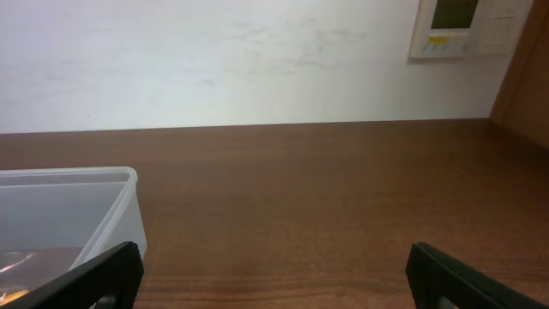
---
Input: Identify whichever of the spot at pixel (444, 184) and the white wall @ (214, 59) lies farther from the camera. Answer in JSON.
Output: {"result": "white wall @ (214, 59)"}
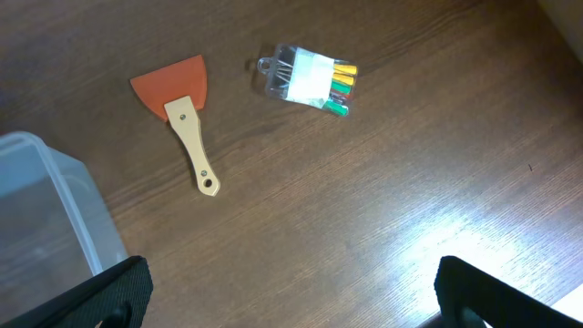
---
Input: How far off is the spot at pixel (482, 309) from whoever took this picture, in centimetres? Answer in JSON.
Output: {"result_cm": 7.1}
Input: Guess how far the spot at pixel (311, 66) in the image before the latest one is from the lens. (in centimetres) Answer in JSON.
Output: {"result_cm": 57.9}
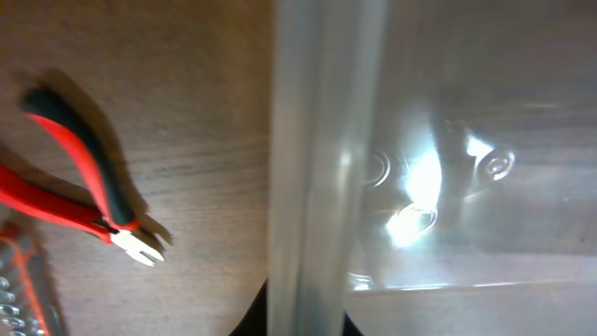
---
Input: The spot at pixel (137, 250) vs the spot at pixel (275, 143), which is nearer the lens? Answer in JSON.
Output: {"result": "spot at pixel (275, 143)"}
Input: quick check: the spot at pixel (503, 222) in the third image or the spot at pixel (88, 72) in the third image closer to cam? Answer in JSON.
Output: {"result": "spot at pixel (88, 72) in the third image"}
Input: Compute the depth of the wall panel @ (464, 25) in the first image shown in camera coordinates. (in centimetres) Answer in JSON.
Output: {"result_cm": 55.0}
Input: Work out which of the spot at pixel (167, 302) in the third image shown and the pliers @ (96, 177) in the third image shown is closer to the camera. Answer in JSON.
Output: {"result": "pliers @ (96, 177) in the third image shown"}
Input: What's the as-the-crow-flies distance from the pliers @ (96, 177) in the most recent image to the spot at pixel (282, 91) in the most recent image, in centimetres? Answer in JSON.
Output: {"result_cm": 10.4}
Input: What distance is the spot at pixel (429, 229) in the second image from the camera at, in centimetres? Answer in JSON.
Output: {"result_cm": 38.3}
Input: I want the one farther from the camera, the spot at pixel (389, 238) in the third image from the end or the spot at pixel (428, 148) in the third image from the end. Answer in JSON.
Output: {"result": "spot at pixel (428, 148) in the third image from the end"}
